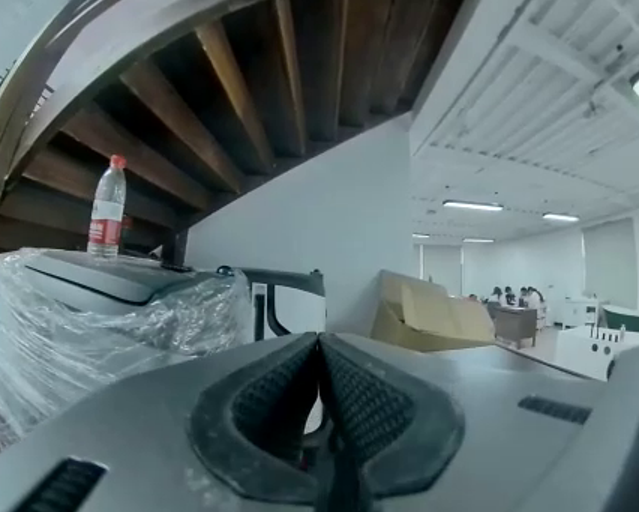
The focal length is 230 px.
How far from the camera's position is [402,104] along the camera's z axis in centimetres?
149.6

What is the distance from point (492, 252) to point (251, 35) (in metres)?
5.943

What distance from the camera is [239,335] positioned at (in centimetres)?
46.7

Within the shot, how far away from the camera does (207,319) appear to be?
35.1 cm

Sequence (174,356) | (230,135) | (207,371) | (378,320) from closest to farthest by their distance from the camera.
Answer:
(207,371) < (174,356) < (230,135) < (378,320)

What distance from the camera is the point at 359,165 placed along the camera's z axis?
5.068 feet

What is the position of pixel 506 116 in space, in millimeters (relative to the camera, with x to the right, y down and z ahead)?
(1719, -1197, 1478)

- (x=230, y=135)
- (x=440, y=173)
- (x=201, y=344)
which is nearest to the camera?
(x=201, y=344)

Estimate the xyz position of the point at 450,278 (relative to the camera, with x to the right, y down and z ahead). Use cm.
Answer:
(300.3, 57.3, 485.5)

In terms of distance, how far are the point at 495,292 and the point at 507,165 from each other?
3326 mm

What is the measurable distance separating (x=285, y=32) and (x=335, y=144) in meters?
0.983

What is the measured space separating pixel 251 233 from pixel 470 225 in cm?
441.6

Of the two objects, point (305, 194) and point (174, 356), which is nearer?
point (174, 356)

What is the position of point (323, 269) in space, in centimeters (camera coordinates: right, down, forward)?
(2.6, 9.3, 155.2)

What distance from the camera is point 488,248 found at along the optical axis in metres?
4.620

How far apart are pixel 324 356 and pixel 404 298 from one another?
101.5 centimetres

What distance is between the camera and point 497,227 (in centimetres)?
412.1

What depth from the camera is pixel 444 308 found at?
103.0 centimetres

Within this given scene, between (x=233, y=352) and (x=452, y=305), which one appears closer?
(x=233, y=352)

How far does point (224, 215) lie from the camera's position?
4.959 feet

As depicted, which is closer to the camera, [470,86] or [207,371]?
[207,371]

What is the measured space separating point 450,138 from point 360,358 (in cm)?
265.9

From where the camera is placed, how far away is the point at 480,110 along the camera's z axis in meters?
1.490
